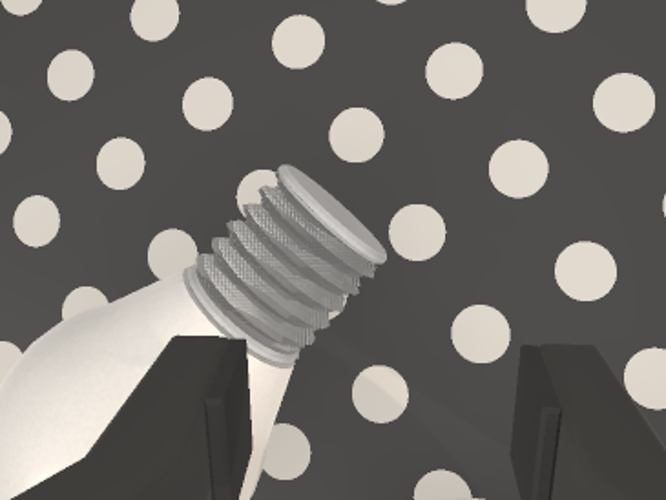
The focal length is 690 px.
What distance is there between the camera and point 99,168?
0.521 ft

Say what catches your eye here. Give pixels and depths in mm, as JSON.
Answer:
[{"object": "bulb", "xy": [194, 300], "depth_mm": 116}]

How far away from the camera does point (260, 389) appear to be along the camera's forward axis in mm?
117

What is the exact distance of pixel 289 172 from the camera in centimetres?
11.5

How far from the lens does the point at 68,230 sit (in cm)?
16.1

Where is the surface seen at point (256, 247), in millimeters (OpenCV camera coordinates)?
(-12, -1, 114)

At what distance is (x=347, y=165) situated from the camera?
5.75 inches

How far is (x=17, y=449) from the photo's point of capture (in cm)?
10.9

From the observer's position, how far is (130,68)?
157 millimetres

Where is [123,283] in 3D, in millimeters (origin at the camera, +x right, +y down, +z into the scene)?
(-47, 7, 158)

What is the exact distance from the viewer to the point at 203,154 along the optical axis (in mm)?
153
